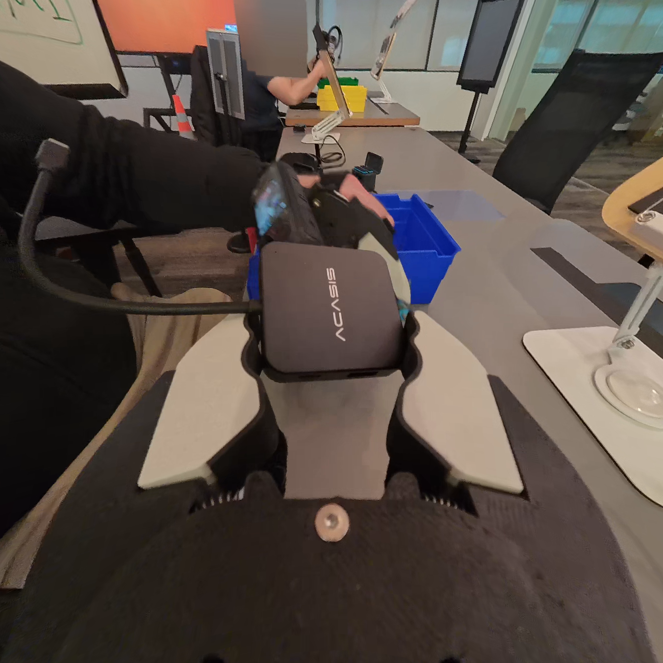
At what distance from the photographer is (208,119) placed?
5.800 ft

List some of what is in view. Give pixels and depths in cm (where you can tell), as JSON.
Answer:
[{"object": "grey table", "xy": [502, 287], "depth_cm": 48.8}, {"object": "blue bin", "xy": [423, 244]}, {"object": "black lead", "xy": [107, 305], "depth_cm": 10.5}, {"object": "office chair", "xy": [559, 143], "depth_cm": 101.7}, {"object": "dark square switch", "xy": [323, 305], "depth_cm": 11.6}]

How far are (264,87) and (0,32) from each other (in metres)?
1.663

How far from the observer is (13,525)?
0.237 metres

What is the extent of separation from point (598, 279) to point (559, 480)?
2.091ft

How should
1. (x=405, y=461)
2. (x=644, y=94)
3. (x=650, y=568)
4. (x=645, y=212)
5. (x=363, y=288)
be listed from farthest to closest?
(x=644, y=94), (x=645, y=212), (x=650, y=568), (x=363, y=288), (x=405, y=461)

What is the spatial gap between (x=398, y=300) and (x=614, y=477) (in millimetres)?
268

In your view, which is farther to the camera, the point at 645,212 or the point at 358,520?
the point at 645,212

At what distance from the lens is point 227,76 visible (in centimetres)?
138.5

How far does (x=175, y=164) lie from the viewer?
315mm

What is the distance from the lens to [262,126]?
187.1cm

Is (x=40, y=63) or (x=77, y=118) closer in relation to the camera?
(x=77, y=118)

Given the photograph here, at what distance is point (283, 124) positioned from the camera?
2128 millimetres

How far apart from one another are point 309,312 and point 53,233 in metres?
0.577

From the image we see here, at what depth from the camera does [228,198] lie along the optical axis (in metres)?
0.327

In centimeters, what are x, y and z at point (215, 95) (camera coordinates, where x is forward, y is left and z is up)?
(148.8, 62.0, 126.3)

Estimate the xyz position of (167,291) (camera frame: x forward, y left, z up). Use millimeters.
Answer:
(1593, 940, 226)

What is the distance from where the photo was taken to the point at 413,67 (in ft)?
13.092
